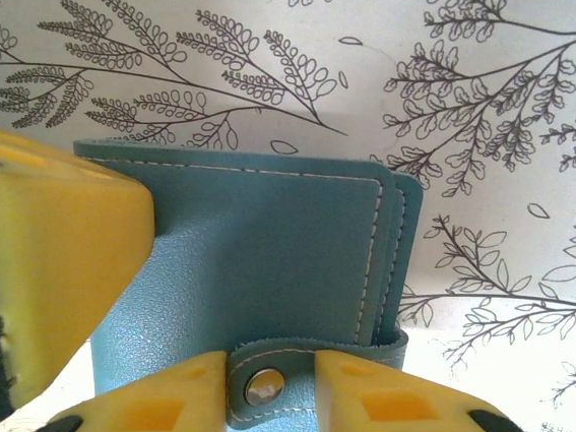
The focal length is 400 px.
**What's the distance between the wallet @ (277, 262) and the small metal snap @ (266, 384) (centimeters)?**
2.8

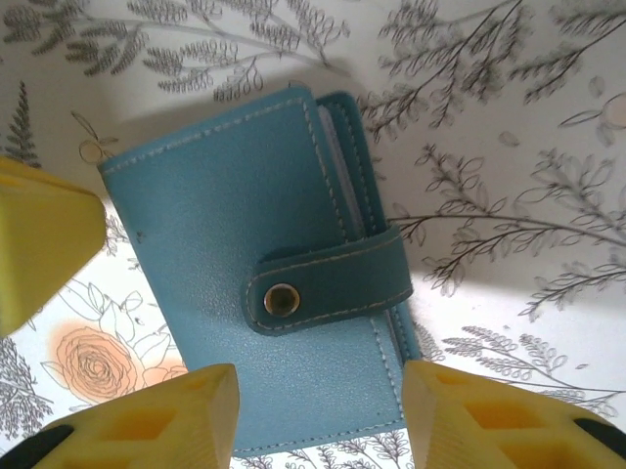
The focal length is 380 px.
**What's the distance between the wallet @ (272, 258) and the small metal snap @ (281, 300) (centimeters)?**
1.2

